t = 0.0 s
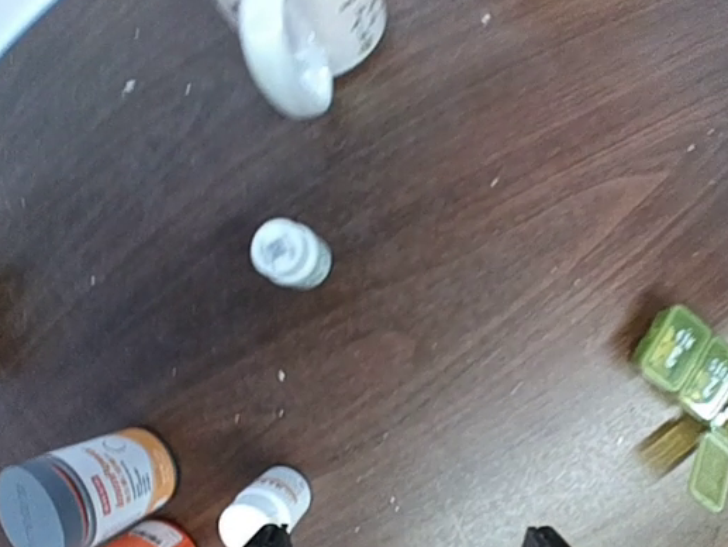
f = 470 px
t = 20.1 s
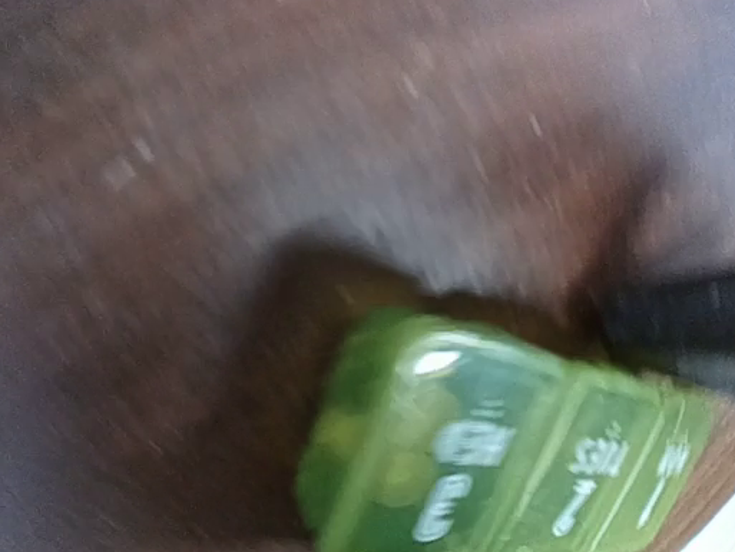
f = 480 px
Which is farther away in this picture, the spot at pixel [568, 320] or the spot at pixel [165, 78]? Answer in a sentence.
The spot at pixel [568, 320] is further.

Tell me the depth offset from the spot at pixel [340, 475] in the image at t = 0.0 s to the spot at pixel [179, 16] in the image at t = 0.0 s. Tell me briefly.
5.7 centimeters.

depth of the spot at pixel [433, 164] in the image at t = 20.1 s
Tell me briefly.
Roughly 7.6 centimeters.

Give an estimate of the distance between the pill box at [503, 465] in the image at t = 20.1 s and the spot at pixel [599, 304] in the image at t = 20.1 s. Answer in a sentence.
It's about 5.0 centimeters.

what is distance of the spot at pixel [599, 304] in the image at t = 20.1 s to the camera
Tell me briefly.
Roughly 9.7 centimeters.

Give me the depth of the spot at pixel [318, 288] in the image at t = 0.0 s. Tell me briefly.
About 26.4 centimeters.

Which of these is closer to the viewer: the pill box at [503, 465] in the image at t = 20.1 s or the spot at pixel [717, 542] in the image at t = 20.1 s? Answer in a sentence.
That's the pill box at [503, 465] in the image at t = 20.1 s.

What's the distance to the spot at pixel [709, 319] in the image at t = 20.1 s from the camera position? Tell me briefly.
Depth: 7.2 centimeters.

